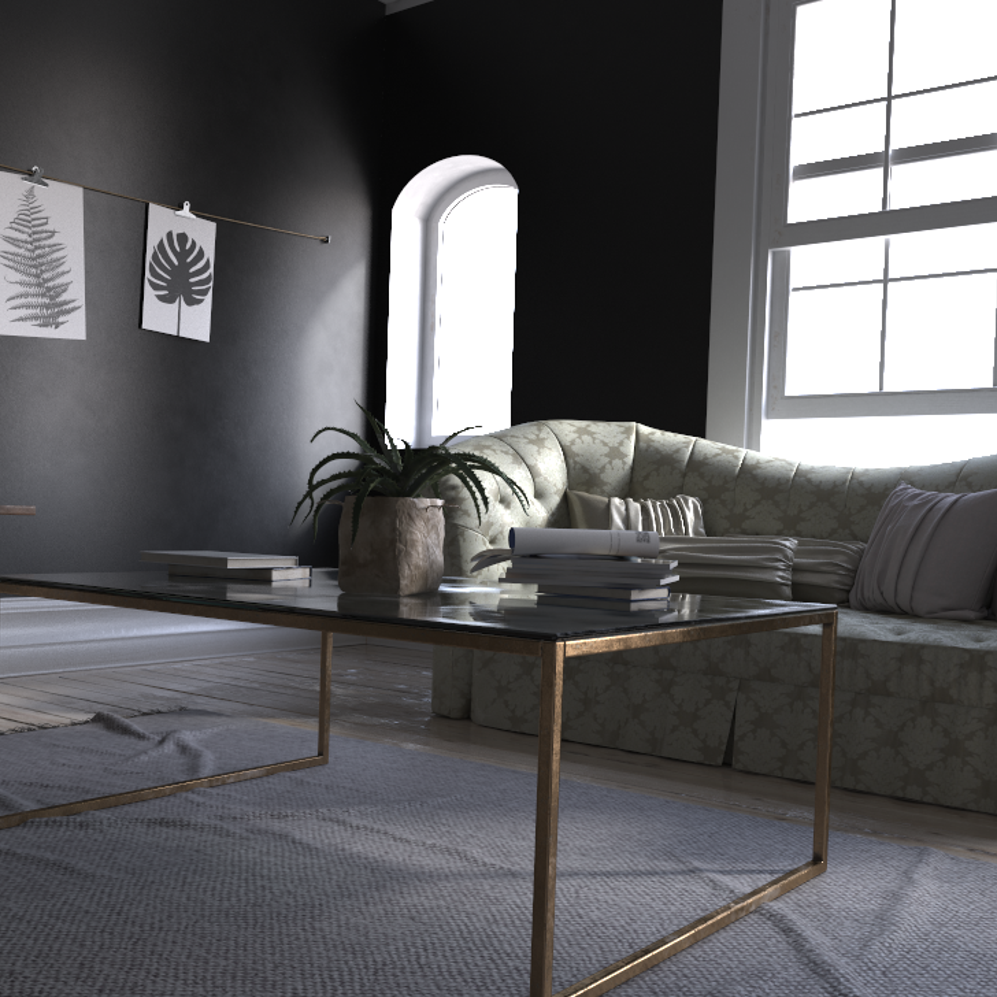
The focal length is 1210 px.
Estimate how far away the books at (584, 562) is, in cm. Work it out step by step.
Endpoints: (510, 561), (677, 565)
True span ≈ 35.3 cm
Span in pixels = √((677 - 510)² + (565 - 561)²) = 167 px
Depth = focal length · true span / span in pixels = 1210 · 35.3 / 167 = 255.8 cm
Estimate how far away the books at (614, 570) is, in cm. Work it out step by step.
Endpoints: (512, 565), (673, 570)
True span ≈ 34.1 cm
Span in pixels = √((673 - 512)² + (570 - 565)²) = 161 px
Depth = focal length · true span / span in pixels = 1210 · 34.1 / 161 = 256.3 cm
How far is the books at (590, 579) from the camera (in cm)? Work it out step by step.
Endpoints: (503, 578), (677, 580)
True span ≈ 37.2 cm
Span in pixels = √((677 - 503)² + (580 - 578)²) = 174 px
Depth = focal length · true span / span in pixels = 1210 · 37.2 / 174 = 258.7 cm
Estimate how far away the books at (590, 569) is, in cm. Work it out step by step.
Endpoints: (510, 565), (673, 570)
True span ≈ 34.7 cm
Span in pixels = √((673 - 510)² + (570 - 565)²) = 163 px
Depth = focal length · true span / span in pixels = 1210 · 34.7 / 163 = 257.6 cm
